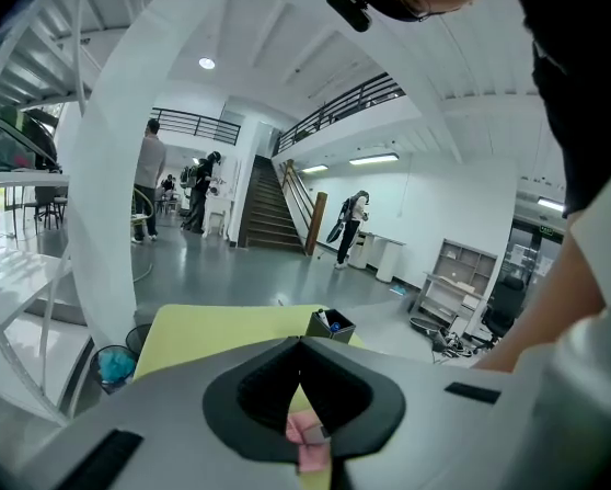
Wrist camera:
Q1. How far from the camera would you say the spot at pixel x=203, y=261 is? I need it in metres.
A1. Approximately 1.685 m.

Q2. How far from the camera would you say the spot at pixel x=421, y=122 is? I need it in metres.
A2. Approximately 1.706 m.

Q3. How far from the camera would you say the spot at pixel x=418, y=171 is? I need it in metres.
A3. Approximately 2.750 m.

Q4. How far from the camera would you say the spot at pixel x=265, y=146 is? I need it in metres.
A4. Approximately 5.181 m.

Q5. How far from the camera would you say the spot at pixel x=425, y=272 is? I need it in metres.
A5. Approximately 2.342 m.

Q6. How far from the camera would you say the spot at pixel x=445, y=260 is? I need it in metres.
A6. Approximately 2.277 m.

